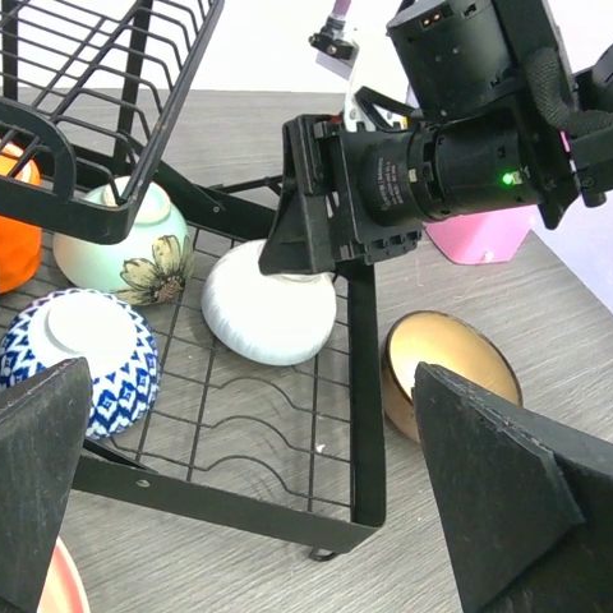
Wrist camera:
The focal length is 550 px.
- Tell me which is closer to the gripper's fingertips, the white bowl located at column 270, row 313 or the blue-patterned bowl located at column 78, row 325.
= blue-patterned bowl
- Which way, left or right, should the blue-patterned bowl located at column 78, row 325 be dragged across the image to reach the tan bowl located at column 431, row 339?
= right
- Would the gripper's fingertips be past the tan bowl located at column 431, row 339 after a 0.1 m push forward? Reply YES or NO.
= NO
